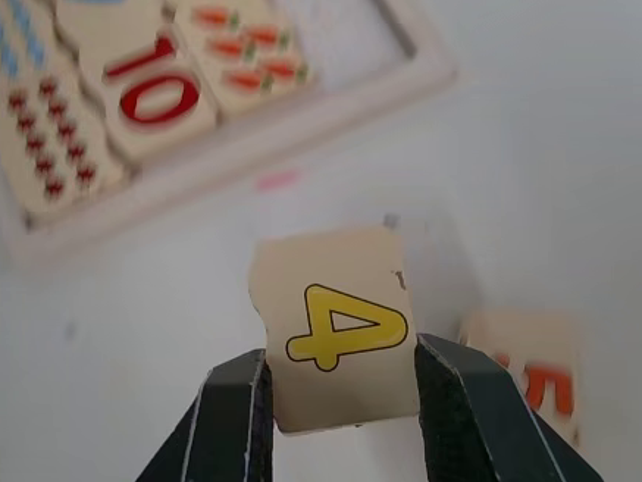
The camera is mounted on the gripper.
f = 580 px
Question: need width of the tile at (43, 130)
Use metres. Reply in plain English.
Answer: To grasp the tile at (43, 130), the gripper must open about 0.027 m.

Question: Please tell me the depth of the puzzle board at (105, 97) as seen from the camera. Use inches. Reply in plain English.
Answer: Seen from the camera, the puzzle board at (105, 97) lies at a depth of 5.9 in.

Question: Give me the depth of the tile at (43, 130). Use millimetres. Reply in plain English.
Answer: In this image, the depth of the tile at (43, 130) is roughly 147 mm.

